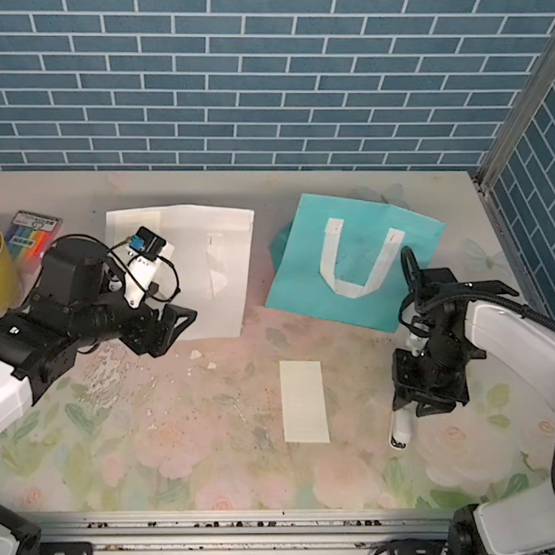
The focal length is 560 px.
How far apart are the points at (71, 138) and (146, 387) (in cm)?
55.9
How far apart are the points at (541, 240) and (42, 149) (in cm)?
104.1
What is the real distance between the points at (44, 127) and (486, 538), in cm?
101.8
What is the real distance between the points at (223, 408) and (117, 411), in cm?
17.3
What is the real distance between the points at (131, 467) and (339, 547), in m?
0.320
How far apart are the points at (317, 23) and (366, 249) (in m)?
0.412
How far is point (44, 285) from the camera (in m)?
0.589
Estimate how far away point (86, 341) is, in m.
0.637
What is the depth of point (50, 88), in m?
1.092
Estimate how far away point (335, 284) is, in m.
0.928
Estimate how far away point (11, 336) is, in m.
0.554
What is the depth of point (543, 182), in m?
1.084
